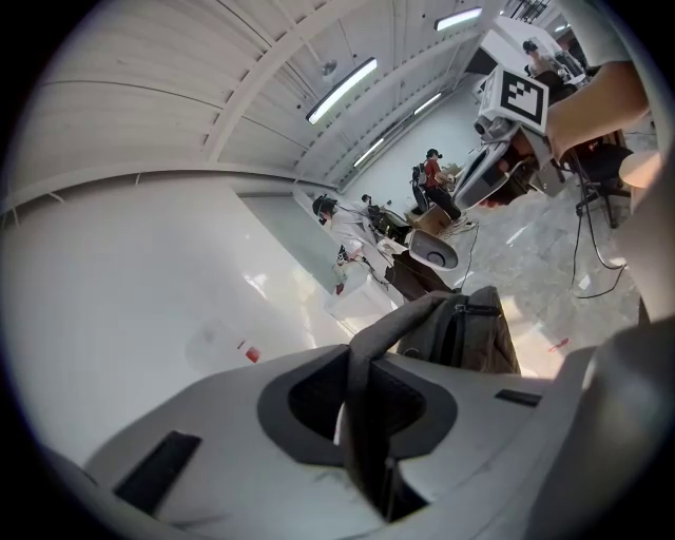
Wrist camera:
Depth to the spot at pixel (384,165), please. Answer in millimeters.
about 4094 millimeters
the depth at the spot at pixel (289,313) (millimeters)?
about 1138 millimeters
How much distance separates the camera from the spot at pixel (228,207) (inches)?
about 51.1 inches
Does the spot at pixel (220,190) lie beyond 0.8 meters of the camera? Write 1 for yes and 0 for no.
1
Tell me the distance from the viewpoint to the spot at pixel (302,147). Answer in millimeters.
about 2324 millimeters
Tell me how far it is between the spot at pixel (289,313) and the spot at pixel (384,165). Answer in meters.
about 4.646 meters
